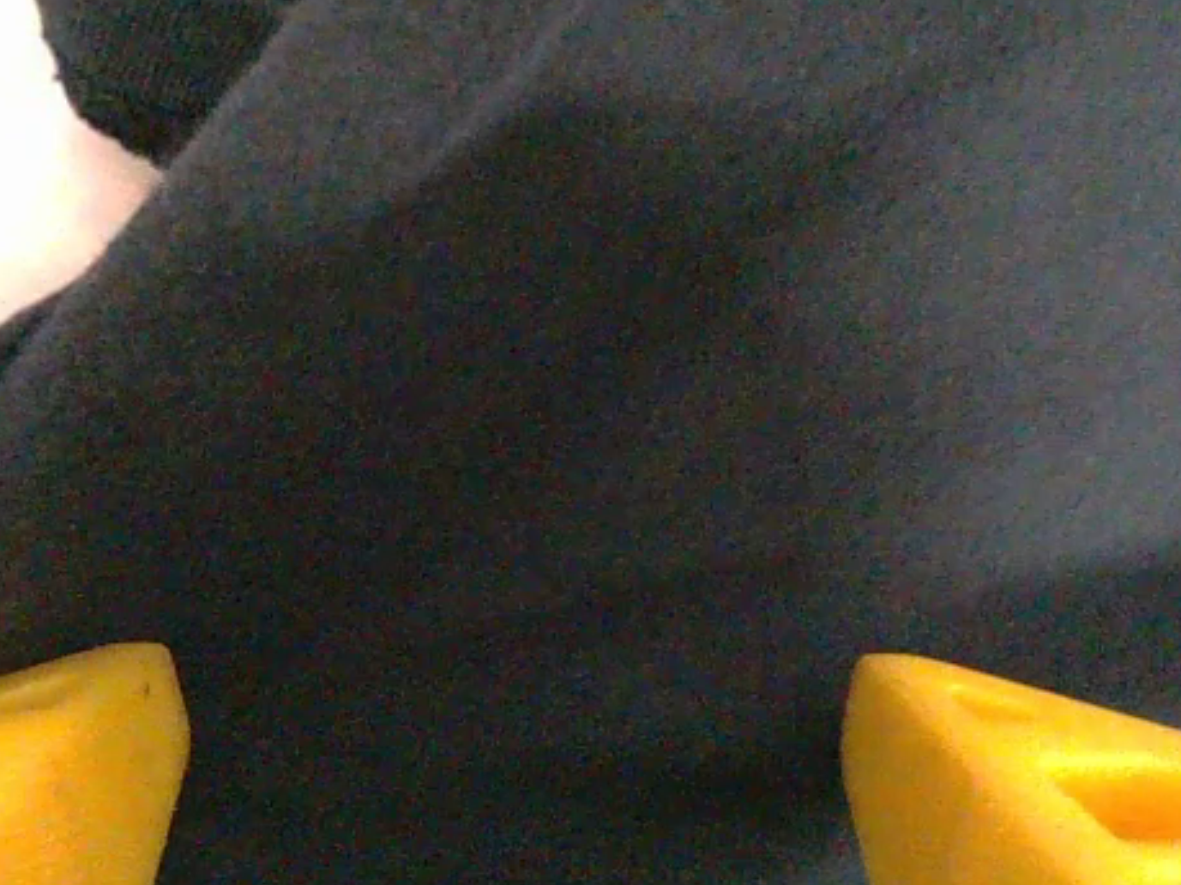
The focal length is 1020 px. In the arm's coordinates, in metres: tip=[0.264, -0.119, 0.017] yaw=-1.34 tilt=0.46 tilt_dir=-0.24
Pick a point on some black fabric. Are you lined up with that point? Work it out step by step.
Black fabric: at (721, 258)
Spot straight below the gripper: (498, 679)
Error right in the image ≈ 0.020 m
Error up in the image ≈ 0.042 m
Image right, in the arm's axes = (cos(yaw), sin(yaw)) = (cos(-1.34), sin(-1.34)) = (0.229, -0.973)
Image up, in the arm's axes = (-sin(yaw), cos(yaw)) = (0.973, 0.229)
Move = error right * image right + error up * image up = 0.020 * (0.229, -0.973) + 0.042 * (0.973, 0.229) = (0.045, -0.010) m
Target = tip + move = (0.264, -0.119) + (0.045, -0.010) = (0.309, -0.129) m
Distance to move = sqrt(0.045^2 + (-0.010)^2) = 0.046 m
Lined up (within 0.02 m)? 0.046 >= 0.02, so no
